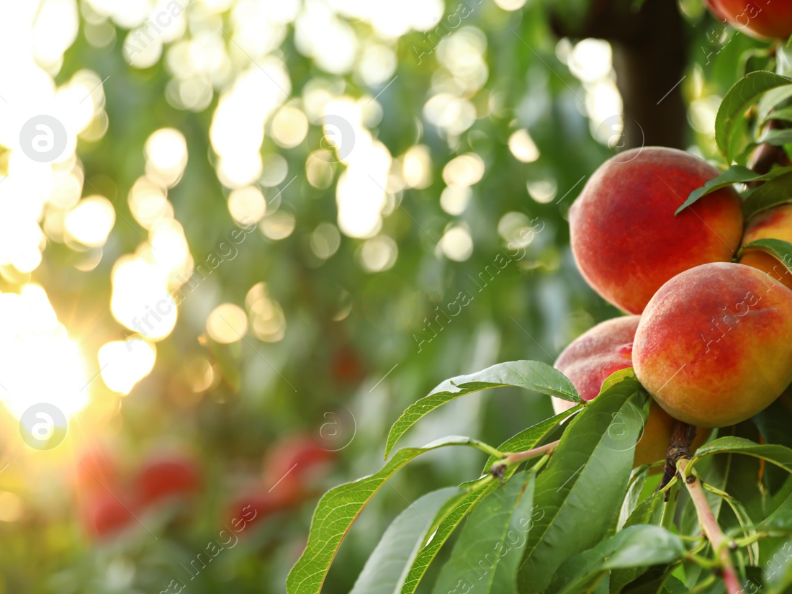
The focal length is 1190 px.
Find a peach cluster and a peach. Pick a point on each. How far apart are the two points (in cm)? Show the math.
Peach cluster: at (704, 292), depth ≈ 44.3 cm
Peach: at (649, 223), depth ≈ 49.3 cm
Offset across the image ≈ 3.1 cm
Depth offset = 49.3 - 44.3 = 5.0 cm
Distance = sqrt(offset across the image^2 + depth offset^2) = sqrt(3.1^2 + 5.0^2) = 5.9 cm
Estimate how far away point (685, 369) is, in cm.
43.4
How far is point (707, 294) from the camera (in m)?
0.442
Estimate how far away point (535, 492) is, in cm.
41.5
